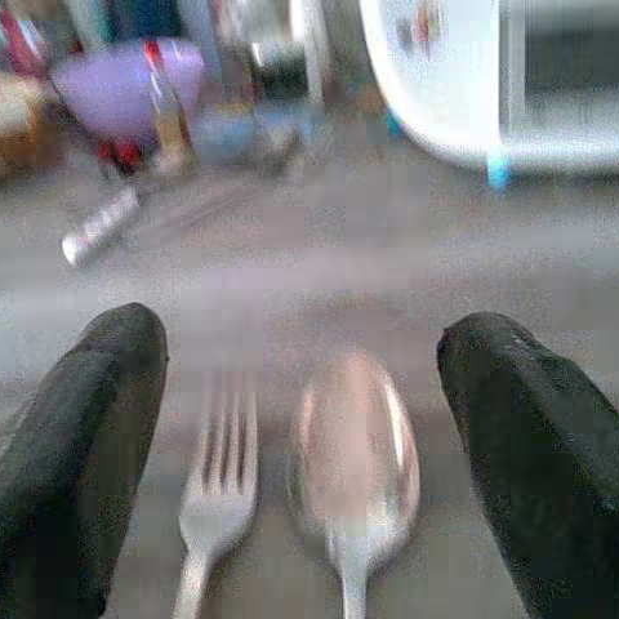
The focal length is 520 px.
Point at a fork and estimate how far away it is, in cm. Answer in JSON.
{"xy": [214, 490], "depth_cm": 16.6}
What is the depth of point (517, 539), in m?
0.07
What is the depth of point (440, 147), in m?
0.32
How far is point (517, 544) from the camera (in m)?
0.07
